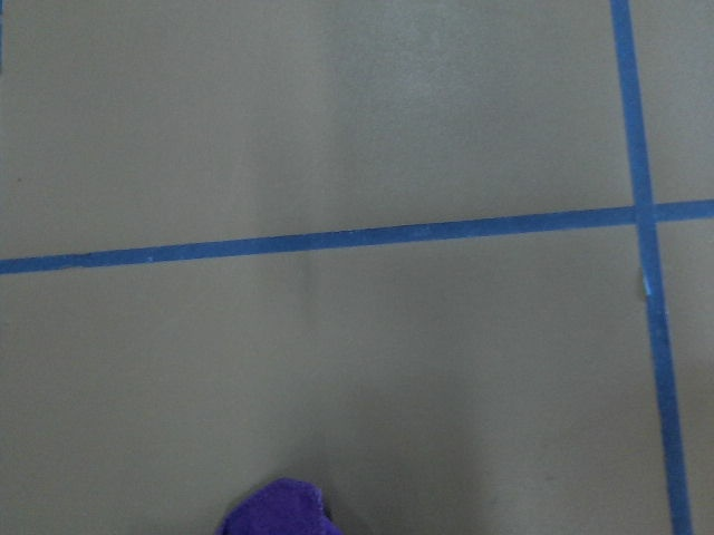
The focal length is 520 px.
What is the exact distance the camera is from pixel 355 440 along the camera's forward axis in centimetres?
29.5

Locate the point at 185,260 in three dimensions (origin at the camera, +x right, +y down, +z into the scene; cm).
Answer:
(-10.7, -0.3, 31.9)

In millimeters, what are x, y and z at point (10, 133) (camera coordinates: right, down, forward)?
(-234, -89, 345)

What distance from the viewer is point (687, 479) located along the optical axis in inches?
10.54

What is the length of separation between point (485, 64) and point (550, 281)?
13.1 cm

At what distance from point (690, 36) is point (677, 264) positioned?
0.418 ft

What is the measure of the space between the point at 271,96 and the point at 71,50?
14.5cm

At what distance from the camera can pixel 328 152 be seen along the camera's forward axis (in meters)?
0.310

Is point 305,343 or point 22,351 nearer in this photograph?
point 305,343

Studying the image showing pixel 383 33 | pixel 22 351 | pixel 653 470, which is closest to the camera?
pixel 653 470

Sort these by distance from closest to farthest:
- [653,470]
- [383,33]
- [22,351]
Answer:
1. [653,470]
2. [383,33]
3. [22,351]

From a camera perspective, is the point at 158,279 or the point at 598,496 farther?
the point at 158,279

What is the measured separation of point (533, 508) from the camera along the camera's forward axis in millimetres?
278

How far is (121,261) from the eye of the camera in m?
0.326

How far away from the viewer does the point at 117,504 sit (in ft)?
1.029

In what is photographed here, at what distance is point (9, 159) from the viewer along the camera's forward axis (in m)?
0.344

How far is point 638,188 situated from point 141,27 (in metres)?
0.321

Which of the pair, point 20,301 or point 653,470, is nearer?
point 653,470

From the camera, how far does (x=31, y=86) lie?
34.5 cm

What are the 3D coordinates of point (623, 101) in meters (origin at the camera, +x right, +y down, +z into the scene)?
(0.147, -0.091, 0.287)

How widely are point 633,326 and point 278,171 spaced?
219mm

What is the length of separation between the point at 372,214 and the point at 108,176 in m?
0.173

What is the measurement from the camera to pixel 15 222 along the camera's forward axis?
0.339 m
